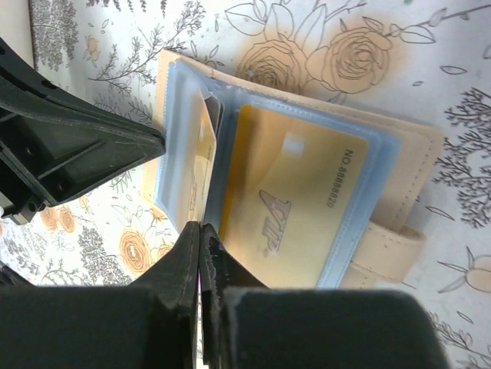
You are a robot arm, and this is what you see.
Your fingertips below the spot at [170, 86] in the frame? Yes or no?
Yes
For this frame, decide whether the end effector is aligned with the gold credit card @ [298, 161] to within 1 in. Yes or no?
No
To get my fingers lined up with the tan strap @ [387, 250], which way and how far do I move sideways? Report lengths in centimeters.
7.5 cm to the right
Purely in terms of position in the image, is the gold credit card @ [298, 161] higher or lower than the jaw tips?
Higher
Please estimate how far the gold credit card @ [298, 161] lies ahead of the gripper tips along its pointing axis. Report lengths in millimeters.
Roughly 11 mm
